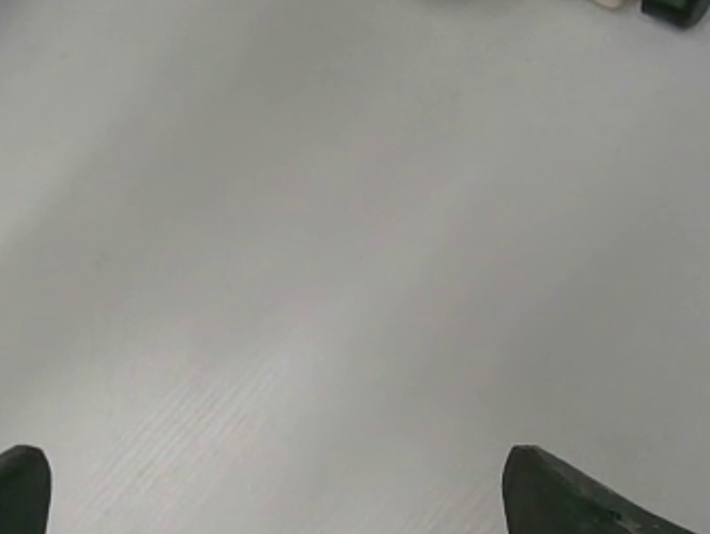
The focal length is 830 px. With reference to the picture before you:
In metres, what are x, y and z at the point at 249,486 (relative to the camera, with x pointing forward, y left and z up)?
(0.384, 0.050, -0.104)

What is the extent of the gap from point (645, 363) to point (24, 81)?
404 millimetres

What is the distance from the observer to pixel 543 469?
0.131 m

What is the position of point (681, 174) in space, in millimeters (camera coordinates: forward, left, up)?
(379, -142, 39)

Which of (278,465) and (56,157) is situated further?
(56,157)

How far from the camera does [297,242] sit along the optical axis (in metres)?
0.424

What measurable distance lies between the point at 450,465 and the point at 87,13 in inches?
14.31

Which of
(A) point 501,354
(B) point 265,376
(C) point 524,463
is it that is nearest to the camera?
(C) point 524,463

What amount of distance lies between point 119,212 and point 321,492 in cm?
20.0

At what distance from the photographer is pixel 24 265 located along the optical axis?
0.473 metres

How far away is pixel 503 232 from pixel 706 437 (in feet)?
0.410

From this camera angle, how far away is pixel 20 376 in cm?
44.6

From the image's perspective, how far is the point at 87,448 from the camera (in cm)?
41.7

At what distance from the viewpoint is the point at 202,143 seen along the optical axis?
18.30 inches

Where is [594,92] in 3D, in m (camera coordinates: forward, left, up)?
(0.406, -0.111, 0.080)

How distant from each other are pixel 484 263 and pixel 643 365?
0.273 ft

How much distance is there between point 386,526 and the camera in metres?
0.359

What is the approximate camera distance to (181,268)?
0.440 meters

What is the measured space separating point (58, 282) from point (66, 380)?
5.9cm

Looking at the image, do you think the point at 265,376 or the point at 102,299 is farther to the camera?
the point at 102,299

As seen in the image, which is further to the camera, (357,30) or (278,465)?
(357,30)

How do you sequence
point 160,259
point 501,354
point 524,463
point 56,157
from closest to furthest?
point 524,463 → point 501,354 → point 160,259 → point 56,157

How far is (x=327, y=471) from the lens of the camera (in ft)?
1.233
